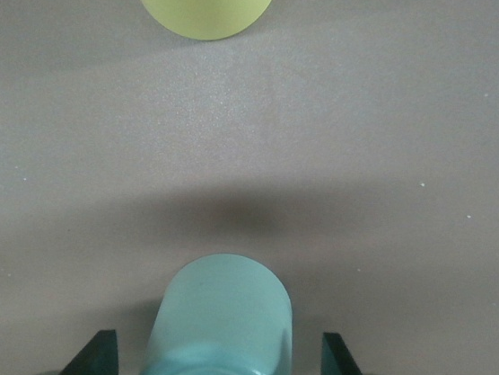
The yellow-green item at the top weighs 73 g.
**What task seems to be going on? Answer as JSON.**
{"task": "grasping or placing a cup"}

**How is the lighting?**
The lighting is dim and soft, with blurry shadows on the grey surface.

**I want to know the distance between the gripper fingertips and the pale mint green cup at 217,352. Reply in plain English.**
That's about 2.0 inches.

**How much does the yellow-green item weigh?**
The yellow-green item weighs 73 g.

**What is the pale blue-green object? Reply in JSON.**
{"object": "cup"}

